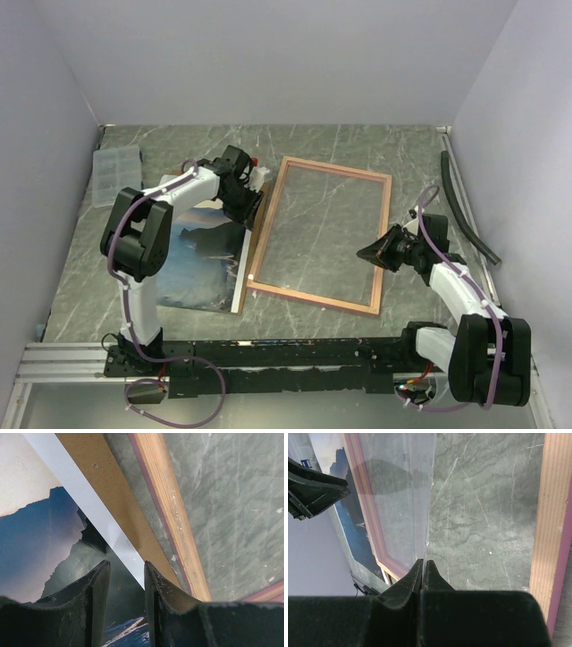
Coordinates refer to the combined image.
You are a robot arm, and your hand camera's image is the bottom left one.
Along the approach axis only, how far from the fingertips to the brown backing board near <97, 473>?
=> About 0.037 metres along the axis.
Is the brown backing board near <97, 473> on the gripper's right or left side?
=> Confirmed: left.
